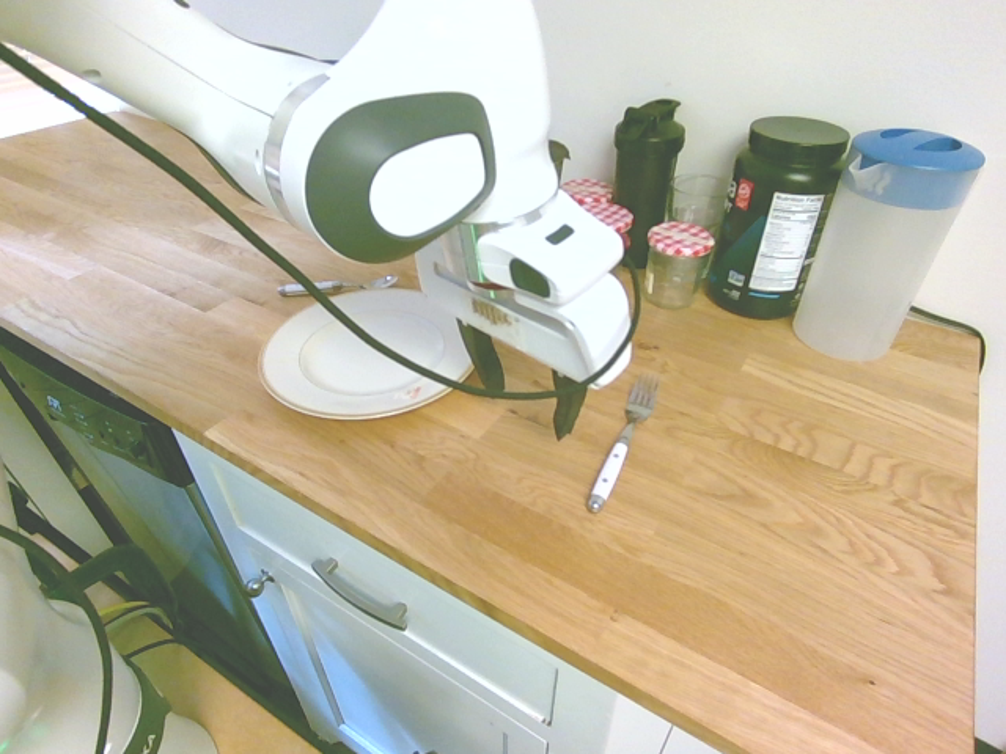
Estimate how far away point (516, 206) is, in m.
0.381
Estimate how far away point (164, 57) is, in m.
0.314
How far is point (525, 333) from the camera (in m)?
0.458
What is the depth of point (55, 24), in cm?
27.3
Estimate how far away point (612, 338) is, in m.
0.411
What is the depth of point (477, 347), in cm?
54.3
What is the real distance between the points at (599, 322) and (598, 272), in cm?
3.3
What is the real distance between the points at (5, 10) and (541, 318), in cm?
31.3
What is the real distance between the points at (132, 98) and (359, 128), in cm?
13.1
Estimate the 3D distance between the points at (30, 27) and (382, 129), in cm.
15.2
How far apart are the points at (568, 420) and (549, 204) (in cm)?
18.6
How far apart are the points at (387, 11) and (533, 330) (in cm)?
21.8
